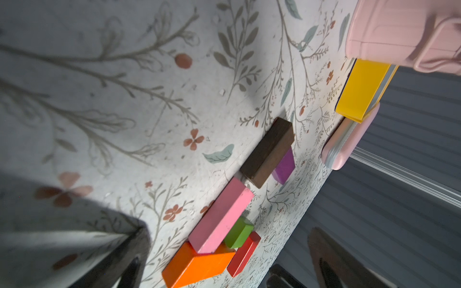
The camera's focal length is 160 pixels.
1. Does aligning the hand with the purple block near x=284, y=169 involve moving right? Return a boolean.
True
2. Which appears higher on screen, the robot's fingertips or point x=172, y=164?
In the camera image, point x=172, y=164 appears higher than the robot's fingertips.
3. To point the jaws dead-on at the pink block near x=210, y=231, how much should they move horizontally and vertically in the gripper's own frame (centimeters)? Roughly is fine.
You'd move 2 centimeters to the left and 3 centimeters down.
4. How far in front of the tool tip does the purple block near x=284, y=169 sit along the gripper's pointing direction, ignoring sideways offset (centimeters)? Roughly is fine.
Approximately 9 centimeters.
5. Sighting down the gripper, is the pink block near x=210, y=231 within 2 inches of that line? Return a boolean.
True
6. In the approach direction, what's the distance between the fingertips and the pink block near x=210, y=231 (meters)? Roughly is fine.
0.02 meters from the fingertips.
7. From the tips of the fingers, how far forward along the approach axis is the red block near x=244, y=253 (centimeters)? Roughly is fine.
The red block near x=244, y=253 is 8 centimeters ahead.
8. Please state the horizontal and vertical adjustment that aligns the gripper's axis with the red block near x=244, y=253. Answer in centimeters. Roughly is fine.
The alignment correction needed for the red block near x=244, y=253 in the gripper frame is 2 centimeters to the right and 15 centimeters down.
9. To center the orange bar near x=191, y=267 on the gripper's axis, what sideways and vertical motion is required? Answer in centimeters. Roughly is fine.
The alignment correction needed for the orange bar near x=191, y=267 in the end effector's frame is 3 centimeters to the left and 5 centimeters down.
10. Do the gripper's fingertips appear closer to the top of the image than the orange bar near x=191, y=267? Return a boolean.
True.
